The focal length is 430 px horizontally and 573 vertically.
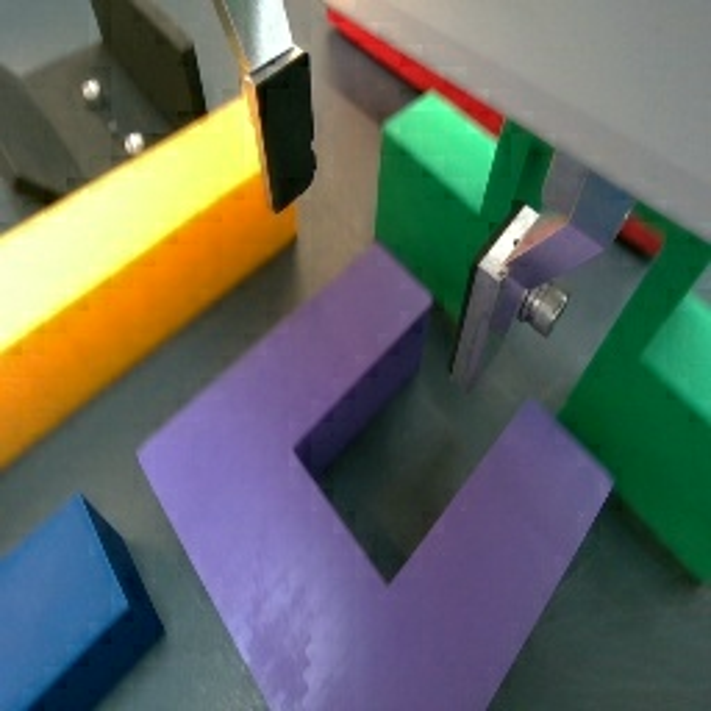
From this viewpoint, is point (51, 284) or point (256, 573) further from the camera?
point (51, 284)

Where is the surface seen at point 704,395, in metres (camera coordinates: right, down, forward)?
(0.100, 0.009, 0.121)

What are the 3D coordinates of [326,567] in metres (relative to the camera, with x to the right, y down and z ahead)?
(-0.006, 0.042, 0.113)

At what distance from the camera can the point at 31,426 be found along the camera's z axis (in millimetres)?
155

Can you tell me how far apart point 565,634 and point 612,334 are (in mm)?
72

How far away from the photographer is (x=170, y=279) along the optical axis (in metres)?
0.167

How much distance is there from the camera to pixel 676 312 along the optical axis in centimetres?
13.3

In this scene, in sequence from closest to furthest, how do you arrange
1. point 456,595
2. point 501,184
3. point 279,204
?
1. point 456,595
2. point 501,184
3. point 279,204

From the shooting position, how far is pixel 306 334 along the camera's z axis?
5.76 inches

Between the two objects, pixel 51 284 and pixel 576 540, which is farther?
pixel 51 284

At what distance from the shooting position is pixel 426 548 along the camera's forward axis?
4.58 inches

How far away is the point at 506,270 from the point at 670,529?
0.329 ft

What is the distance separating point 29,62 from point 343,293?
10.26 inches

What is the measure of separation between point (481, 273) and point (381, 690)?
78 millimetres

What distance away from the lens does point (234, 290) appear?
19.3 cm

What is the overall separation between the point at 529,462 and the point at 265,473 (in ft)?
0.254

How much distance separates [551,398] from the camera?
17.2 cm

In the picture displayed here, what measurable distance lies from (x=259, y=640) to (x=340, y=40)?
0.282 meters

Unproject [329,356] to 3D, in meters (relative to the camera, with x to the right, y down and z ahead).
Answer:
(-0.006, 0.001, 0.142)

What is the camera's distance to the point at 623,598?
14.0cm

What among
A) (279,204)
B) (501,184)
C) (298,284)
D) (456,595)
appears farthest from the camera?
(298,284)

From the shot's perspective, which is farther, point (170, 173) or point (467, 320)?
point (170, 173)

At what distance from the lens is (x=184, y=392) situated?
17.0 centimetres
